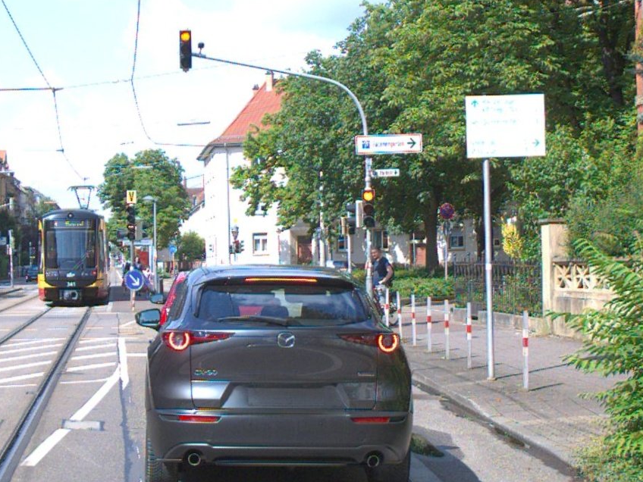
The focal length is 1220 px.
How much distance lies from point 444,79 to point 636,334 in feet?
105

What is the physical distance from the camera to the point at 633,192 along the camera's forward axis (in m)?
20.6

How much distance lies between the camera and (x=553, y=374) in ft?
53.6

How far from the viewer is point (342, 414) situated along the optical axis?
7.60 metres

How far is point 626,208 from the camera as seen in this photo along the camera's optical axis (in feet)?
65.5

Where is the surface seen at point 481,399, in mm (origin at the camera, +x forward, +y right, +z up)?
(14181, 1815, -1724)

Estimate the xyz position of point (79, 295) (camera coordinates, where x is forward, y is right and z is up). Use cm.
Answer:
(4375, -876, -189)

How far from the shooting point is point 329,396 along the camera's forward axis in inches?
305

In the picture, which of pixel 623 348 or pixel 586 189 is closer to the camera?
pixel 623 348

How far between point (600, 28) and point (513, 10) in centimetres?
349

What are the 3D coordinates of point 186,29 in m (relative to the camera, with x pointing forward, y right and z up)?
(27.09, -3.01, 4.46)

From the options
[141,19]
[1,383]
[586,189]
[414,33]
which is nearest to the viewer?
[1,383]

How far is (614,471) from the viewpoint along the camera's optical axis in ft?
29.9

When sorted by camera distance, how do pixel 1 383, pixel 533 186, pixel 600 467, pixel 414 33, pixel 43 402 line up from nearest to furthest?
pixel 600 467, pixel 43 402, pixel 1 383, pixel 533 186, pixel 414 33

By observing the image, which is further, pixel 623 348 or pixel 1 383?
pixel 1 383

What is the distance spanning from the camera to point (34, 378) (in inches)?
639

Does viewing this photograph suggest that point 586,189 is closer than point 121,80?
Yes

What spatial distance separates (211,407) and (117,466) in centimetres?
203

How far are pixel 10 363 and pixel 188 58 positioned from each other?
33.2 feet

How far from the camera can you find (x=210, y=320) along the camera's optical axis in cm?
761

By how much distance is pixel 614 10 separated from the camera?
39487mm

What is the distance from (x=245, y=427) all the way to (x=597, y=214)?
14841mm

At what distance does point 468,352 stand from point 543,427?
320 inches
